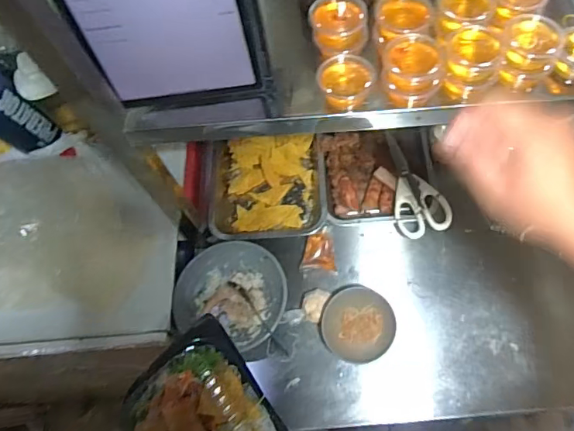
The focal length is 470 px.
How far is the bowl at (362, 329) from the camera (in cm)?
77.0
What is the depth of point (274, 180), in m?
0.867
